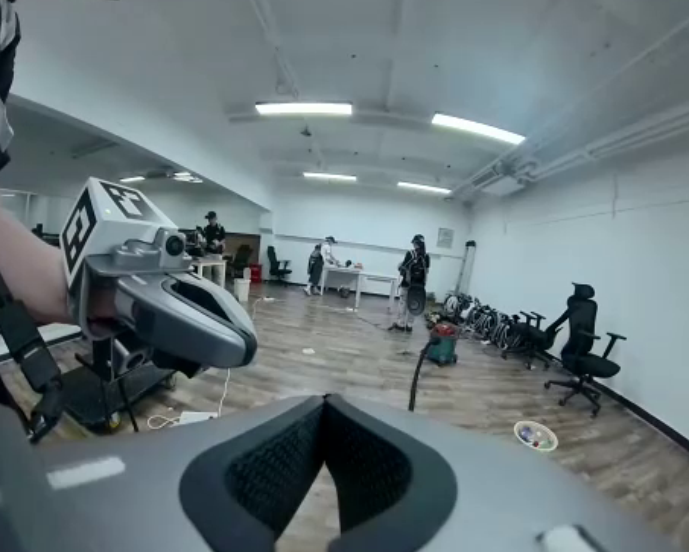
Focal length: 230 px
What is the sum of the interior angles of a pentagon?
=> The interior angles of a pentagon add up to 540 degrees.
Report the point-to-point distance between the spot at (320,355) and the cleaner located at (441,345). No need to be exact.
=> 1.3 m.
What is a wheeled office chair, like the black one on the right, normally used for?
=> It is normally used for sitting at a desk while working.
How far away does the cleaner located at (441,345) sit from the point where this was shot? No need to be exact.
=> 2.4 m.
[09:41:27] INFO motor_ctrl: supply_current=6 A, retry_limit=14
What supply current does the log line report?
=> 6 A
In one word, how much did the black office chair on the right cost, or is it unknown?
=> Unknown
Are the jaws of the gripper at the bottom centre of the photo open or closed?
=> Closed, with tips touching
